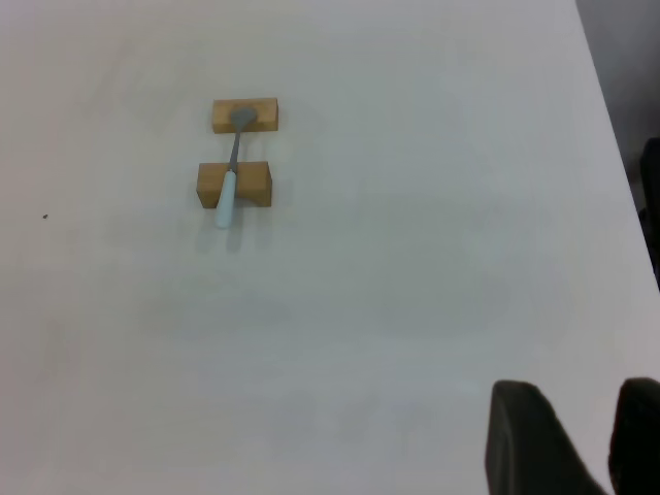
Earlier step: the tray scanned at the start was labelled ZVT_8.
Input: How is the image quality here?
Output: The image is fairly clear but slightly soft, with even, muted lighting.
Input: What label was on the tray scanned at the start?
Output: ZVT_8
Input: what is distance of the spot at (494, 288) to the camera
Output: 51.2 cm
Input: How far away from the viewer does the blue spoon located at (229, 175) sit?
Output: 52.7 cm
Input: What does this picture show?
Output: A small utensil with a light blue handle and a grey head rests across two wooden blocks on a pale surface, with dark gripper fingers at the lower right.
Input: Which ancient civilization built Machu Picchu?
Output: Machu Picchu was built by the Inca.
